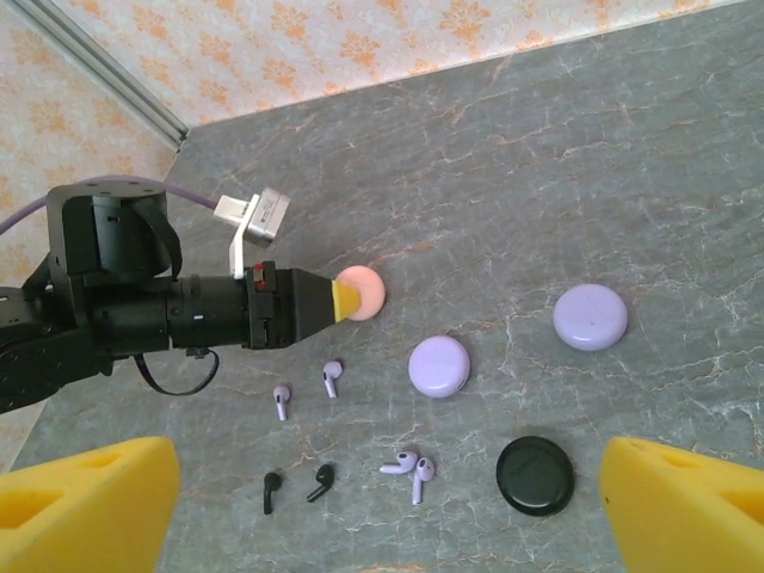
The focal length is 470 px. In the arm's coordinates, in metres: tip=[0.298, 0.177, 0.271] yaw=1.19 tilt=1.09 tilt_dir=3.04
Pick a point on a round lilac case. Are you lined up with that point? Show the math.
Round lilac case: at (438, 363)
Where the gripper would land if lowered vertically: (580, 536)
Offset right in the image ~ -0.077 m
Offset up in the image ~ 0.120 m
Image right, in the arm's axes = (cos(yaw), sin(yaw)) = (cos(1.19), sin(1.19)) = (0.372, 0.928)
Image up, in the arm's axes = (-sin(yaw), cos(yaw)) = (-0.928, 0.372)
Move = offset right * image right + offset up * image up = -0.077 * (0.372, 0.928) + 0.120 * (-0.928, 0.372) = (-0.140, -0.027) m
Target = tip + move = (0.298, 0.177) + (-0.140, -0.027) = (0.158, 0.150) m
Length of the move = sqrt((-0.140)**2 + (-0.027)**2) = 0.143 m
Lined up (within 0.02 m)? 0.143 >= 0.02, so no
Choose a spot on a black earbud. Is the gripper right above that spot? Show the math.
Black earbud: at (325, 476)
Where the gripper would land if lowered vertically: (580, 536)
Offset right in the image ~ -0.185 m
Offset up in the image ~ 0.047 m
Image right, in the arm's axes = (cos(yaw), sin(yaw)) = (cos(1.19), sin(1.19)) = (0.372, 0.928)
Image up, in the arm's axes = (-sin(yaw), cos(yaw)) = (-0.928, 0.372)
Move = offset right * image right + offset up * image up = -0.185 * (0.372, 0.928) + 0.047 * (-0.928, 0.372) = (-0.112, -0.154) m
Target = tip + move = (0.298, 0.177) + (-0.112, -0.154) = (0.186, 0.023) m
Length of the move = sqrt((-0.112)**2 + (-0.154)**2) = 0.190 m
Lined up (within 0.02 m)? 0.190 >= 0.02, so no
